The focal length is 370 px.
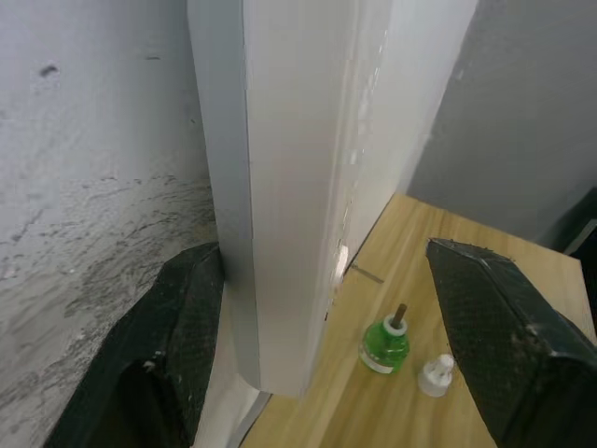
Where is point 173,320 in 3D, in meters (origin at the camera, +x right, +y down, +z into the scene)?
(-0.021, 0.017, 0.063)

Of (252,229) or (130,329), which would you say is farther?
(252,229)

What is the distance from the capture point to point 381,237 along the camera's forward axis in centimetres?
52.5

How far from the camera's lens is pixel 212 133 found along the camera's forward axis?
74mm

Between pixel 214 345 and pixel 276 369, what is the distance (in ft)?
0.160

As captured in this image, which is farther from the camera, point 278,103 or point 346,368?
point 346,368

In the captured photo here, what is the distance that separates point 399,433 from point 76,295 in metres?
0.317

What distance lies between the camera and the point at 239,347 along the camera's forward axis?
117 mm

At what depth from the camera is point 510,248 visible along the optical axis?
1.820 feet

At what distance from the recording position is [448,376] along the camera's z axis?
0.336 metres

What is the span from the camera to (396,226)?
55.6cm

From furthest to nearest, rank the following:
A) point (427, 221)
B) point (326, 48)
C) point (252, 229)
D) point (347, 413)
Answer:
point (427, 221) > point (347, 413) > point (252, 229) > point (326, 48)

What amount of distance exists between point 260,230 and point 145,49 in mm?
46

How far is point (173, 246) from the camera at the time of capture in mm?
112

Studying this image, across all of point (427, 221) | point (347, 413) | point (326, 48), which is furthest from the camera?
point (427, 221)

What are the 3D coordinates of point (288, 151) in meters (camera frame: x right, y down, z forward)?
(-0.002, -0.014, 0.073)

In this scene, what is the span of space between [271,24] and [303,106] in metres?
0.014

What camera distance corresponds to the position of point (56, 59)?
0.066 m

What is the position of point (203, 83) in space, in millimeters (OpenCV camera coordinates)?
(-17, -26, 68)

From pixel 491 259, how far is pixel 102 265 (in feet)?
0.295

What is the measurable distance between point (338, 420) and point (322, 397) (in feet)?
0.079

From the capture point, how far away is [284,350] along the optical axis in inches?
4.51

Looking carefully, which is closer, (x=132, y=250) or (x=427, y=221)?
(x=132, y=250)
